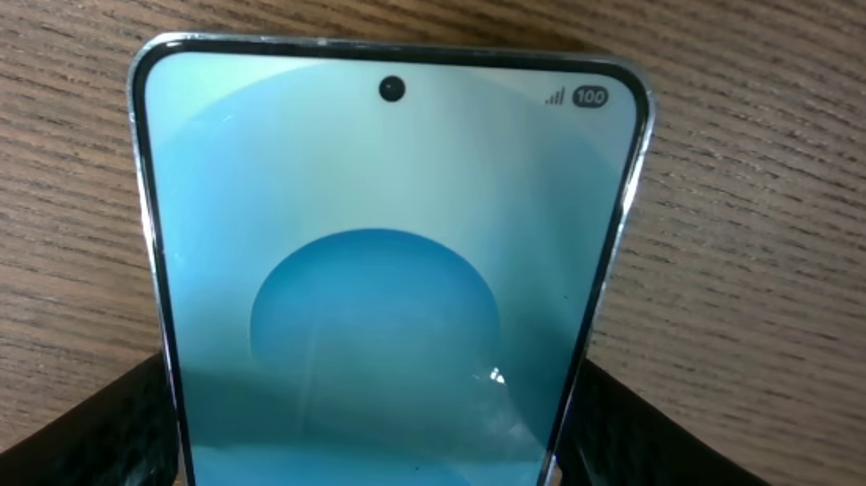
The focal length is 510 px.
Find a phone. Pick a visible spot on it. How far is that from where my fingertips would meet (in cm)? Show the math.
Where the fingertips would meet: at (365, 384), depth ≈ 9.5 cm
Phone: at (389, 181), depth ≈ 7.0 cm
Ahead = object depth − fingertip depth = 7.0 − 9.5 = -2.5 cm
Right of the fingertips ≈ 0.4 cm
Down from the fingertips ≈ -3.7 cm
Total distance = √(ahead² + right² + down²) = √((-2.5)² + 0.4² + (-3.7)²) = 4.5 cm
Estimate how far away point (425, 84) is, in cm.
6.5
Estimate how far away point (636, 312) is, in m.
0.093
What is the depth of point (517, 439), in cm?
9.0
